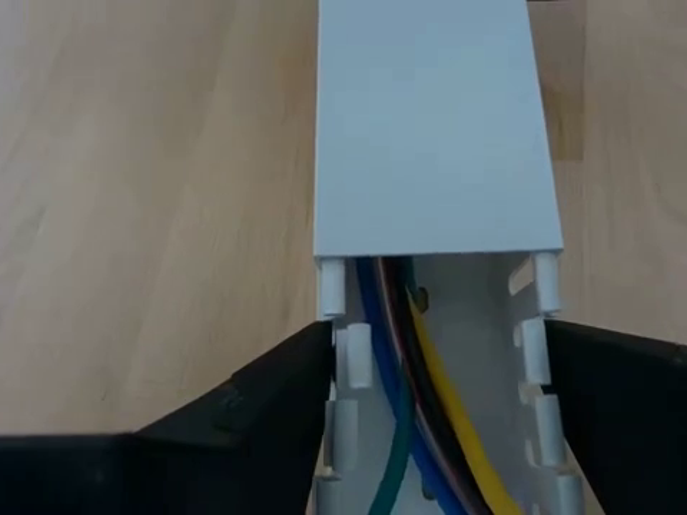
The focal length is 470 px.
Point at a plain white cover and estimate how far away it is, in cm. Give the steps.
Location: (435, 183)
Edge pixels: (317, 128), (544, 128)
Apparent size = 544 - 317 = 227 px
True size ≈ 5.0 cm
Distance from the camera = focal length * true size / apparent size = 470 * 5.0 / 227 = 10.4 cm
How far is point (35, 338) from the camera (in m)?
0.14
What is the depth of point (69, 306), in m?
0.14
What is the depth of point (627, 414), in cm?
7.4
